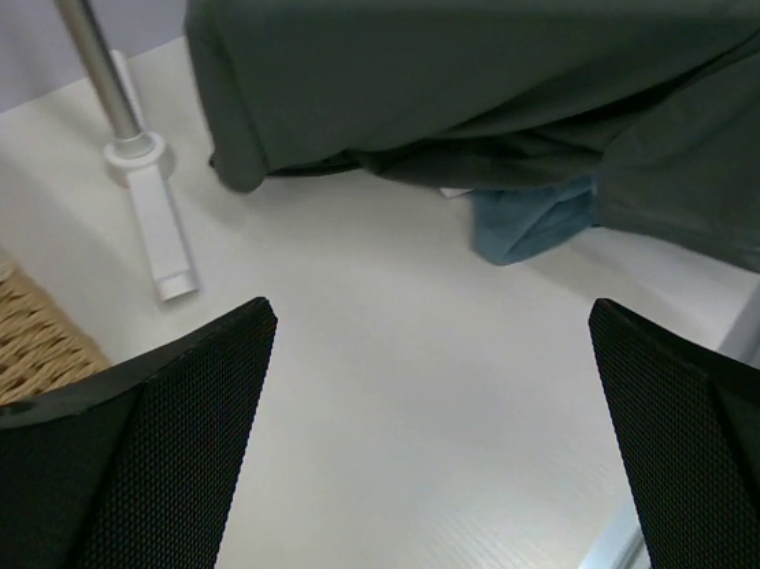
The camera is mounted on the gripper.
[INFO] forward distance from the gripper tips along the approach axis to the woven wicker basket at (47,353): 7.5 cm.
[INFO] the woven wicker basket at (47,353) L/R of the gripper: Left.
